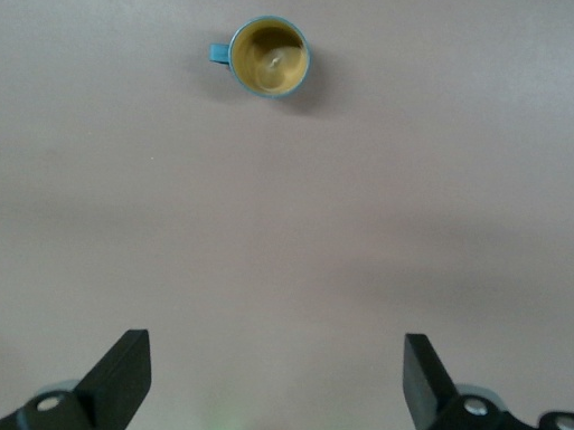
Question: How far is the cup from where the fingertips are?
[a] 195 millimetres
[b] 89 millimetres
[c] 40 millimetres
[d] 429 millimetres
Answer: d

